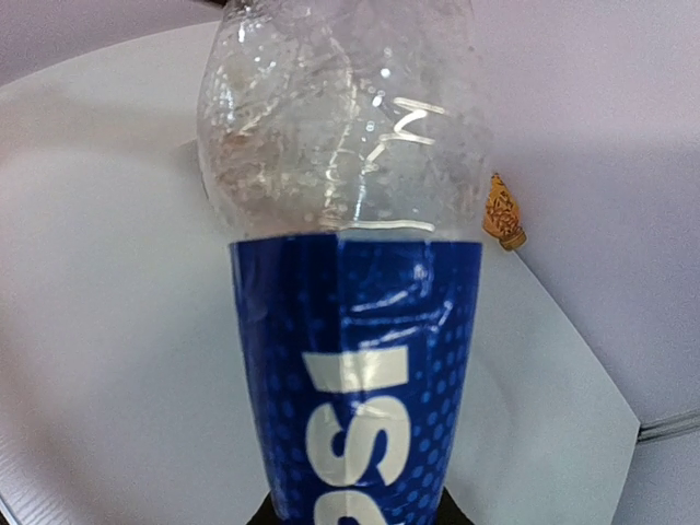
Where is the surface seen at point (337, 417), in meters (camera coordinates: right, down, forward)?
(-0.002, 0.022, 0.051)

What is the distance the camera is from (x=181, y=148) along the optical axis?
0.406 metres

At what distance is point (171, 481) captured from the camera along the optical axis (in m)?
0.249

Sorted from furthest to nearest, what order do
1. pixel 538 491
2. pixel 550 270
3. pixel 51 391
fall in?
pixel 550 270 > pixel 538 491 > pixel 51 391

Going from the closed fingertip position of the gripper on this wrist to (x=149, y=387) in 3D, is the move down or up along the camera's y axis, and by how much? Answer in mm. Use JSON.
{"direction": "down", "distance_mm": 57}

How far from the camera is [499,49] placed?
0.434m

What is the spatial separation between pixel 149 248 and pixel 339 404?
1.149 feet

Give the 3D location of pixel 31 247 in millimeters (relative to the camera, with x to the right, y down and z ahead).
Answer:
(-323, -14, 279)

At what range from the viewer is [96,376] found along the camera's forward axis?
26.2cm

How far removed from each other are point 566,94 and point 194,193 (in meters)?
0.484

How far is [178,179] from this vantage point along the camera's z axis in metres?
0.385

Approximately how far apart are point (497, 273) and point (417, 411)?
0.508 m

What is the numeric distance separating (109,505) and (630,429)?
2.524 ft

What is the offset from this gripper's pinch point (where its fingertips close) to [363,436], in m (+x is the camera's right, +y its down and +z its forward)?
(0.001, -0.027, -0.042)

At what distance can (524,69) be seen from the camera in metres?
0.426

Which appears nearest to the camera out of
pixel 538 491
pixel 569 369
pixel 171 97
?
pixel 538 491

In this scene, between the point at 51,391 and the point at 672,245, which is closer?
the point at 51,391

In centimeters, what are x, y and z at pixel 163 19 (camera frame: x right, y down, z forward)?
(-35.4, -45.5, 53.7)

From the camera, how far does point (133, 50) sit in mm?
452

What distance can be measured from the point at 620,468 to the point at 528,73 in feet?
2.113

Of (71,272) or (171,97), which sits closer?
(71,272)

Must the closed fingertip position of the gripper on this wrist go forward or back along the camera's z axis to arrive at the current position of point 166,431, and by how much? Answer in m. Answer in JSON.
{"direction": "forward", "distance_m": 0.175}

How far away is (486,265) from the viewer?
1.701ft

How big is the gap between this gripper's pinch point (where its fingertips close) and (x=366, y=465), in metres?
0.048

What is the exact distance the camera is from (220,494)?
0.260 m

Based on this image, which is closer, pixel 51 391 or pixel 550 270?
pixel 51 391

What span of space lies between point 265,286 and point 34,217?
404mm
